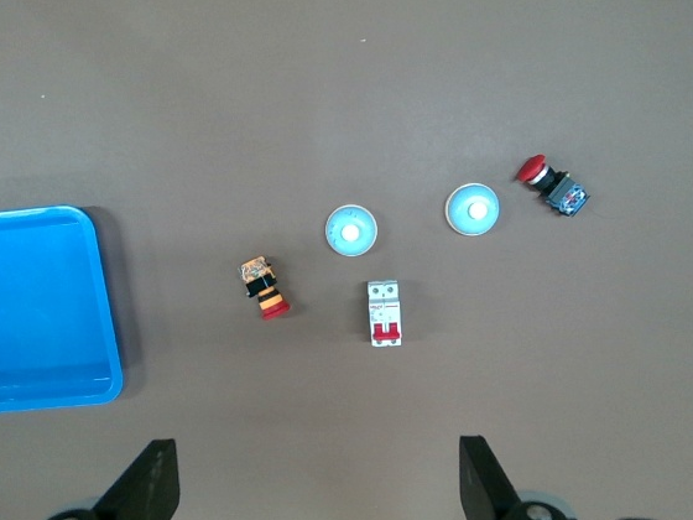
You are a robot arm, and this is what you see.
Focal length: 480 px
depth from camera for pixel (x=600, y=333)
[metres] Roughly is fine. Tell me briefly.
It's 0.61 m away.
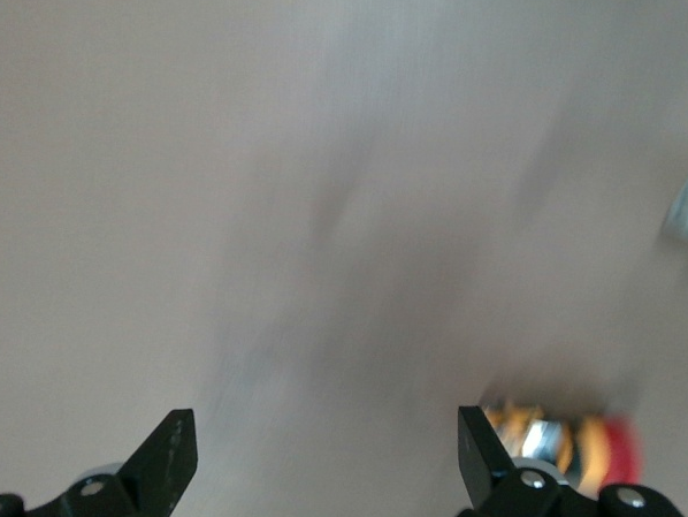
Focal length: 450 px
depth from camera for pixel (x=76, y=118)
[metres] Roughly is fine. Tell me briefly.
It's 0.22 m away.
